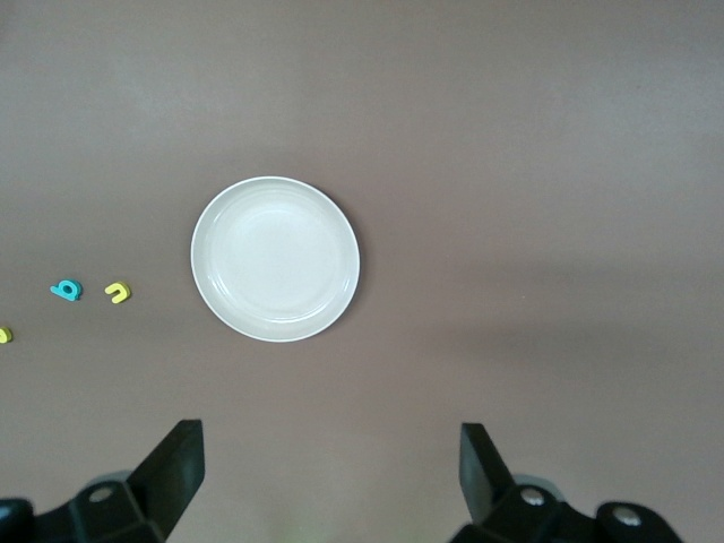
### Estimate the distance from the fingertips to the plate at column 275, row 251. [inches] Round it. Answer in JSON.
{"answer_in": 15}

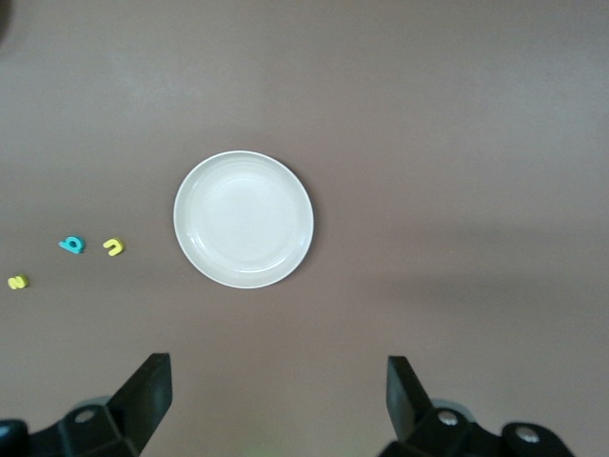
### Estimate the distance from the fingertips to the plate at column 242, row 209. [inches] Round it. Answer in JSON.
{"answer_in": 15}

